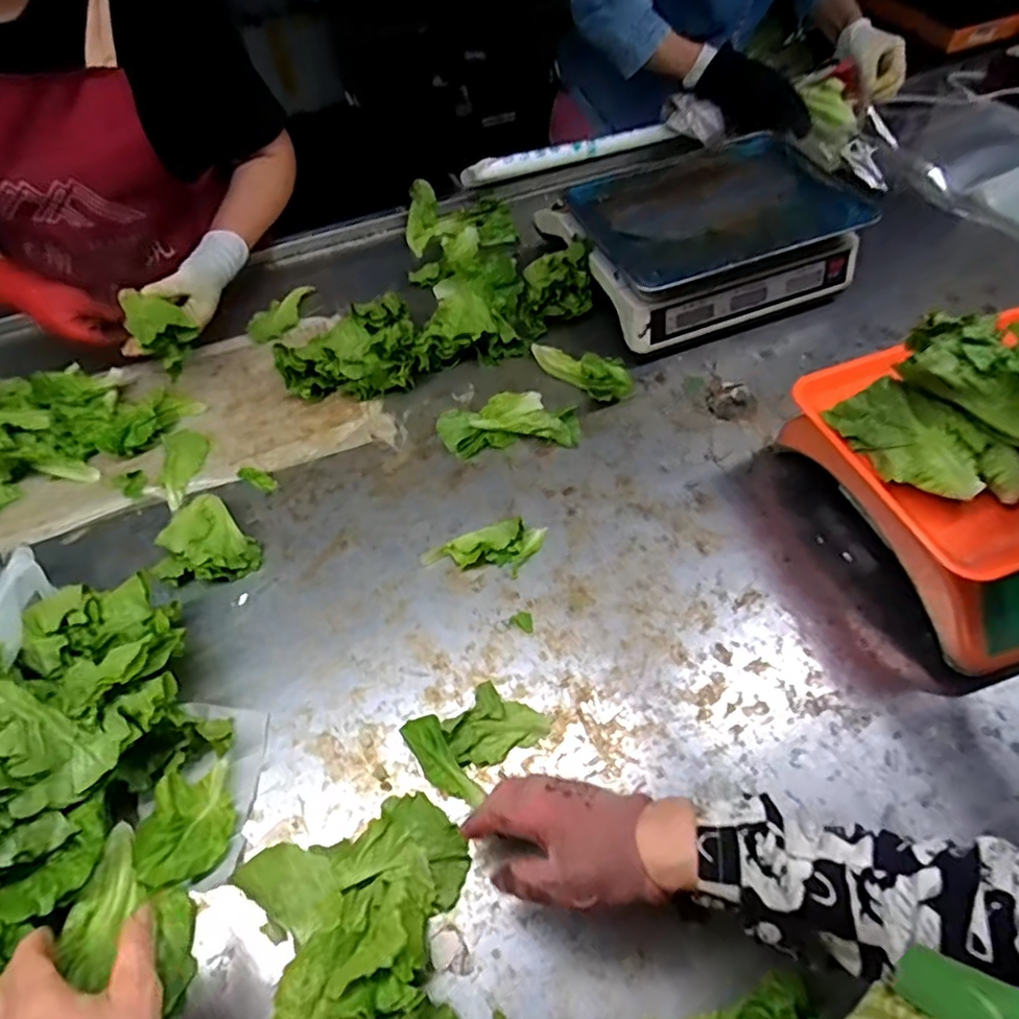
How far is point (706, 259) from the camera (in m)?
0.81
